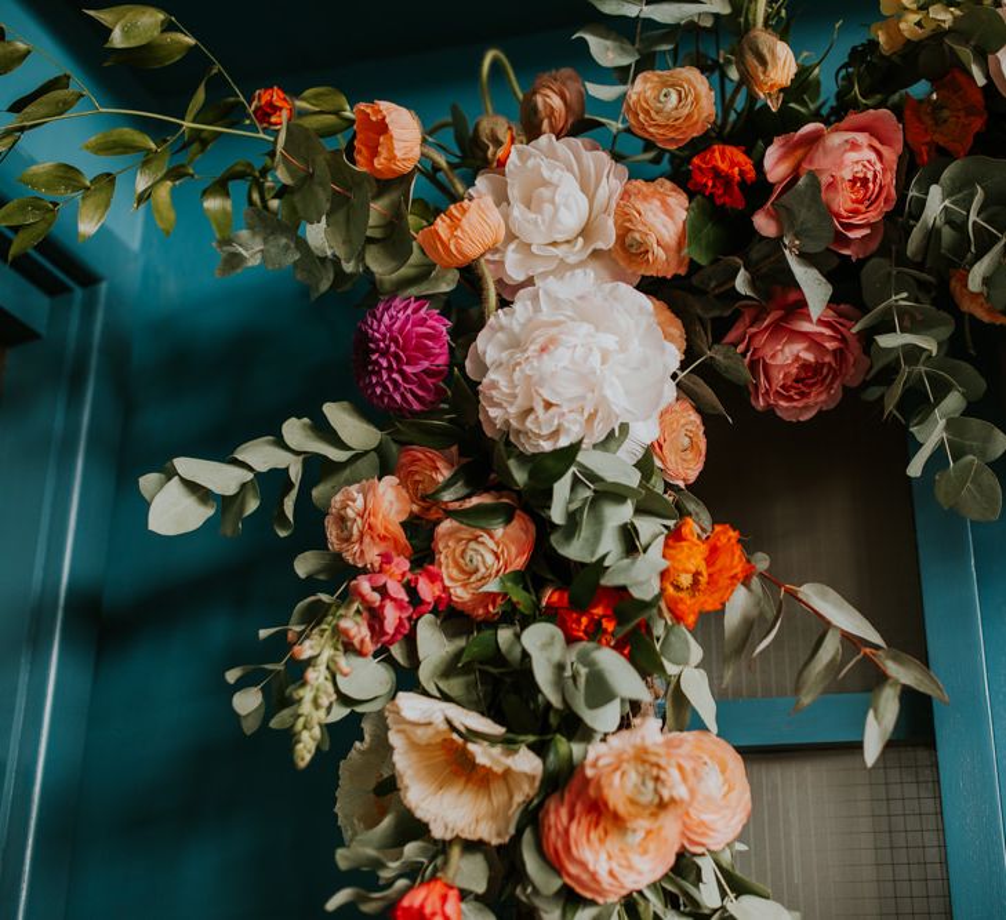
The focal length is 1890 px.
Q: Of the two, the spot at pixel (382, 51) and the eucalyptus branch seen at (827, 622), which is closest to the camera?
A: eucalyptus branch seen at (827, 622)
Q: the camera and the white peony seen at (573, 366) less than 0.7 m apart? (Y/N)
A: N
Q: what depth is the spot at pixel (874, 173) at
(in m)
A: 1.26
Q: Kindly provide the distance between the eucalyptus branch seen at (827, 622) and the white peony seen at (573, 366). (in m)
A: 0.24
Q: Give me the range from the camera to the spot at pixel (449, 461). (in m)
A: 1.28
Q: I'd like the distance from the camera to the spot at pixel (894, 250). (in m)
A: 1.30
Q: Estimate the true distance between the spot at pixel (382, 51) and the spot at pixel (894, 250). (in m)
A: 0.53
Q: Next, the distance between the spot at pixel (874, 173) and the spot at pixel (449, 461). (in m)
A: 0.34
